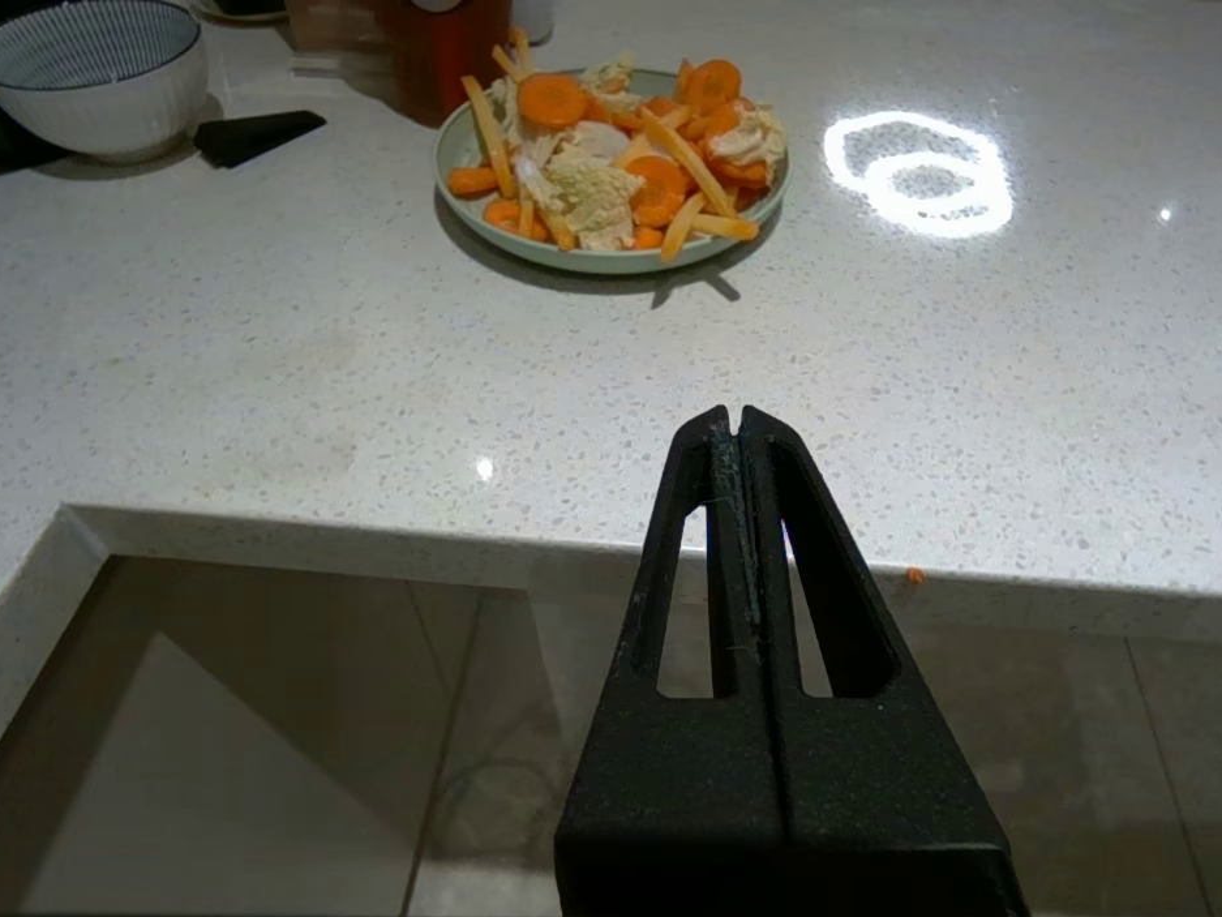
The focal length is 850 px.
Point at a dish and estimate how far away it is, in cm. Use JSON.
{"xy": [617, 187], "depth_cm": 42.9}
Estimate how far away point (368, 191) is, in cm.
48.9
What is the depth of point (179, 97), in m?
0.480
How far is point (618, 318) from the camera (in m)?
0.422
